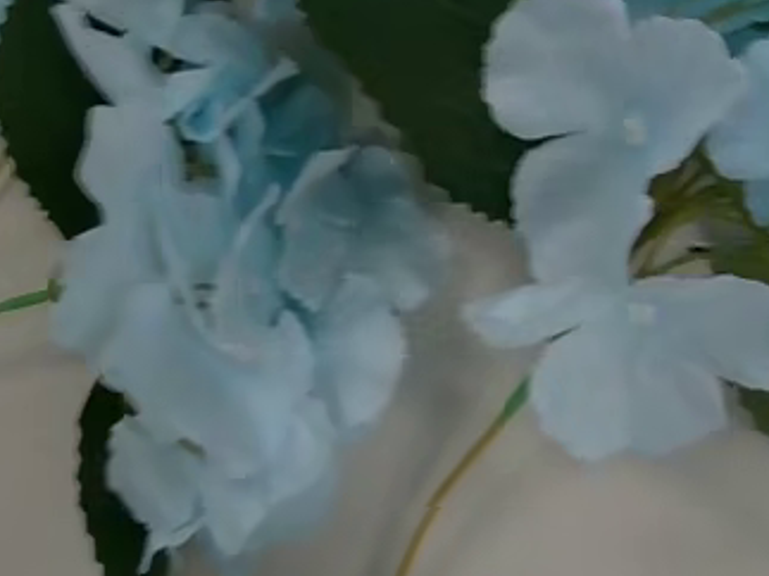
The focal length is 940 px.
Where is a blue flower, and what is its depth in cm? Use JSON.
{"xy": [610, 103], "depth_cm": 17.6}
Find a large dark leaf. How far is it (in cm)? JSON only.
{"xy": [415, 8], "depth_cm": 19.7}
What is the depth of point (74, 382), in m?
0.334
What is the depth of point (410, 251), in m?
0.263
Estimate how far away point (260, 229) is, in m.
0.236
